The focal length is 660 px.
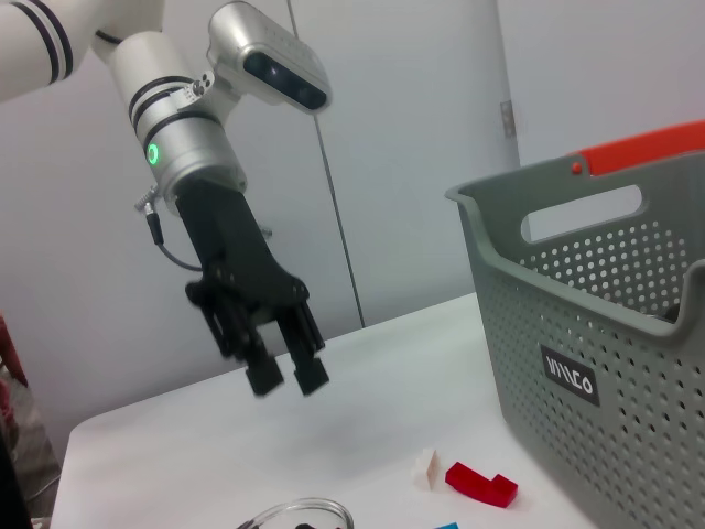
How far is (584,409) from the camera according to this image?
0.382 m

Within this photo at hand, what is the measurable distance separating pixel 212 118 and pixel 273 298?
0.161 meters

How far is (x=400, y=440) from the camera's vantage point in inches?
22.69

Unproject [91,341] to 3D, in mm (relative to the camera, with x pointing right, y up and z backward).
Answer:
(-328, -92, -824)

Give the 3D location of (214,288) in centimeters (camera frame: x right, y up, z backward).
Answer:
(-10.0, -1.5, -45.7)

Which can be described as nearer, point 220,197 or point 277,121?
point 220,197

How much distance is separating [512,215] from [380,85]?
360 mm

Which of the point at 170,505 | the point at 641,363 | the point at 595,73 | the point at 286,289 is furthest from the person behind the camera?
the point at 595,73

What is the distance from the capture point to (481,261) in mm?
468

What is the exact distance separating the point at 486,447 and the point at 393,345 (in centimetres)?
26.0

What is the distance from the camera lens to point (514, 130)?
0.870 metres

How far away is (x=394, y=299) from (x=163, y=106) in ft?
1.558

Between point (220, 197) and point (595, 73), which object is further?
point (595, 73)

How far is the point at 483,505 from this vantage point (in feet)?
1.533

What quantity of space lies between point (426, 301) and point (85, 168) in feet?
1.522

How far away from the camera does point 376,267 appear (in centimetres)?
89.5

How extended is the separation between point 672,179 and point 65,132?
2.093 feet

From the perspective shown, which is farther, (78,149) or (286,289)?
(78,149)

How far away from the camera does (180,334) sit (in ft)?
2.780

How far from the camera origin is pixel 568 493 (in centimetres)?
44.2

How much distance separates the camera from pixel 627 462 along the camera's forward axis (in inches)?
13.89

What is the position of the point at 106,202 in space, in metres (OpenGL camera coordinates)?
(-0.300, 0.076, -0.795)

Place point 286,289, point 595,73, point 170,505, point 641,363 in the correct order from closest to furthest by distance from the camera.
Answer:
1. point 641,363
2. point 286,289
3. point 170,505
4. point 595,73
